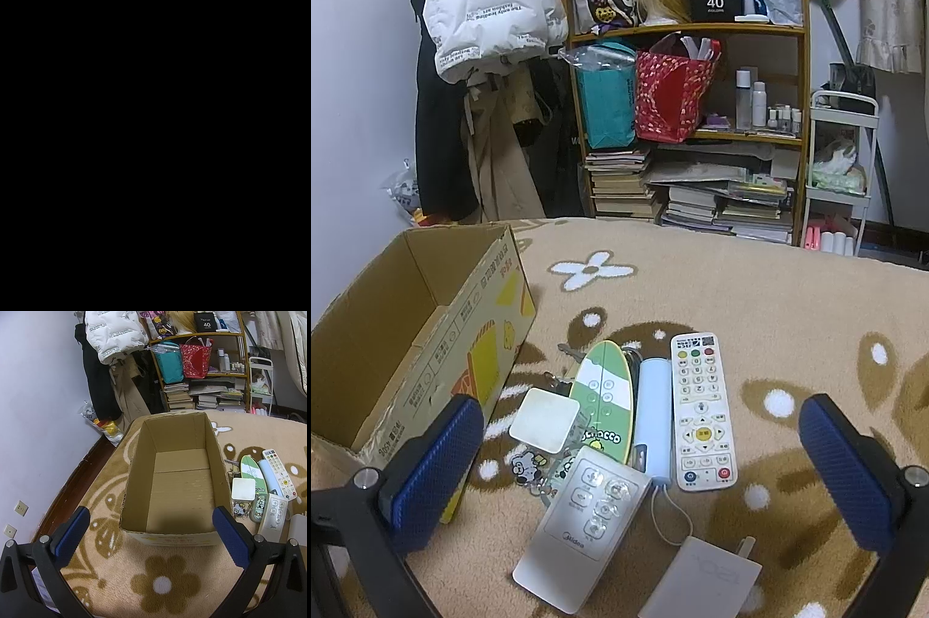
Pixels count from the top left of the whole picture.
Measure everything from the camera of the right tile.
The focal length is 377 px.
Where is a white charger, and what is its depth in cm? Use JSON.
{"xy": [700, 590], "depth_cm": 15.5}
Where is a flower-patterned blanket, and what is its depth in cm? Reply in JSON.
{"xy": [855, 322], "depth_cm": 34.0}
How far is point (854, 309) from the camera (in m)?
0.36
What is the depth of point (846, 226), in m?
1.08
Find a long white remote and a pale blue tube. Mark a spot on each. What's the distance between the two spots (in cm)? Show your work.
Long white remote: at (702, 410), depth ≈ 26.3 cm
Pale blue tube: at (651, 414), depth ≈ 26.4 cm
Gap in the image plane ≈ 3.8 cm
Depth gap = 26.4 − 26.3 = 0.1 cm
Distance = √(gap in the image plane² + depth gap²) = √(3.8² + 0.1²) = 3.8 cm
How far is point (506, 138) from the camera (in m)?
1.02
